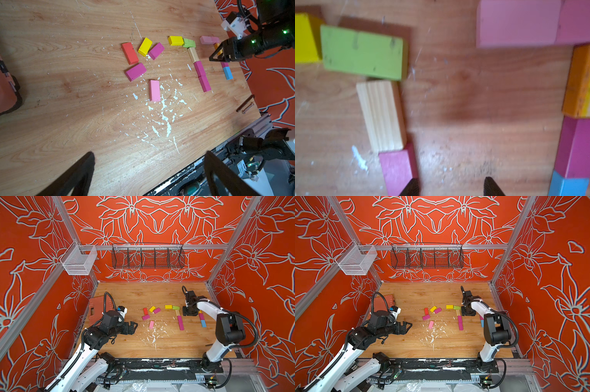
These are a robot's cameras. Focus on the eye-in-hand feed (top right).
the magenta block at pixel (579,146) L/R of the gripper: Right.
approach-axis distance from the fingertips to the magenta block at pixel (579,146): 3.5 cm.
